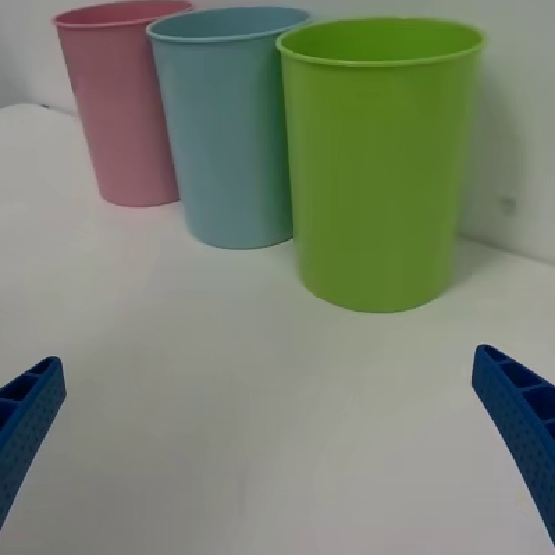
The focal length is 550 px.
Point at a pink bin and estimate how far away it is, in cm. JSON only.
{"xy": [120, 105], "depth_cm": 61.2}
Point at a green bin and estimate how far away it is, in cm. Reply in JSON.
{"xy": [380, 167], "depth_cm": 41.2}
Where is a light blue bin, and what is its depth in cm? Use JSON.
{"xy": [227, 132], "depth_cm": 51.7}
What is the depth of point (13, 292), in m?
0.54
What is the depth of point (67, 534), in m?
0.32
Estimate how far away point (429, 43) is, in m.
0.48
